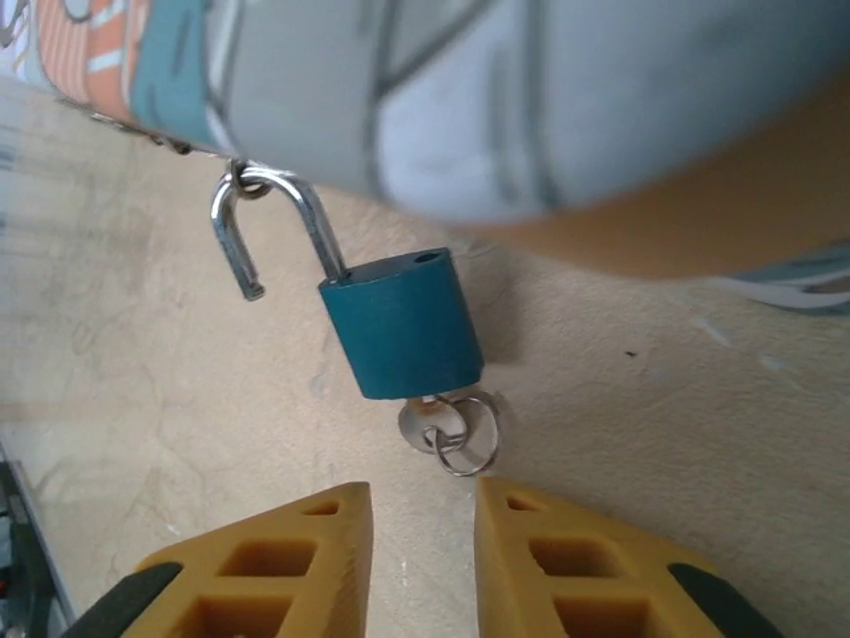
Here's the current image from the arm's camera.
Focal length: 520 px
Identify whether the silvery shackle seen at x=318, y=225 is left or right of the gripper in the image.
Left
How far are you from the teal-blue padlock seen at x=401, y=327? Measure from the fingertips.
0.035 meters
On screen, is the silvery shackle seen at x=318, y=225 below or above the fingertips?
Above
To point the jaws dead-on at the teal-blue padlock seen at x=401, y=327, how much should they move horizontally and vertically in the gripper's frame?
Left 0.005 meters and up 0.033 meters
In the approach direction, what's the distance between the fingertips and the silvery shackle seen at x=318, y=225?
0.022 meters
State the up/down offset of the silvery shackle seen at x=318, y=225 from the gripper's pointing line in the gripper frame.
Up 0.047 meters
